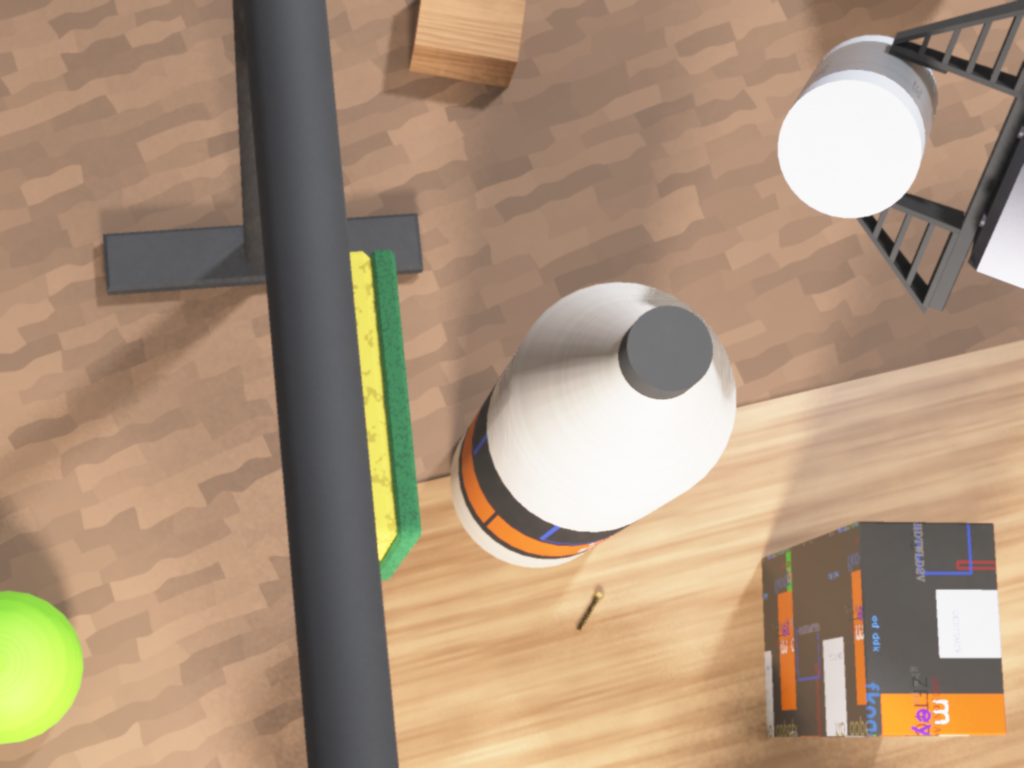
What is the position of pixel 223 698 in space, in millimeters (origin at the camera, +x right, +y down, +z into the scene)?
(-141, 154, 859)

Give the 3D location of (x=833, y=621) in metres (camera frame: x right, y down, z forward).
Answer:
(0.144, 0.107, 0.788)

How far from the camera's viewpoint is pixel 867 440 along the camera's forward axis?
36.55 inches

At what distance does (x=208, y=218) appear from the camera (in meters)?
0.906

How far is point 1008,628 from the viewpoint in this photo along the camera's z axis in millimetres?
918

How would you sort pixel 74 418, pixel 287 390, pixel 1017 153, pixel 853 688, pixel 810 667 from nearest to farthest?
1. pixel 287 390
2. pixel 1017 153
3. pixel 853 688
4. pixel 810 667
5. pixel 74 418

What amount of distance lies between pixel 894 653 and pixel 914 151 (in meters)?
0.257

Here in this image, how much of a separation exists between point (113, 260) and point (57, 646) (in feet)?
0.652

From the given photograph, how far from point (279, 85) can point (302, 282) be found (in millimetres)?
49

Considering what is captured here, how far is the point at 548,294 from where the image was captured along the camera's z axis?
923 millimetres

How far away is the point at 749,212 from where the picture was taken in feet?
3.108

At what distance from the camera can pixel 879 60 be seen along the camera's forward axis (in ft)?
1.981

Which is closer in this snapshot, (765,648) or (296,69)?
(296,69)

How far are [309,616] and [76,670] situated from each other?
45.1 centimetres

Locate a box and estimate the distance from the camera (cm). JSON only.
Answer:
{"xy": [884, 633], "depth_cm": 74.9}

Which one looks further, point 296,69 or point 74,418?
point 74,418

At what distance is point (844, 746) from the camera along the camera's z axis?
2.932 ft

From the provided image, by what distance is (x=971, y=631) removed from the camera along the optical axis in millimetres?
754
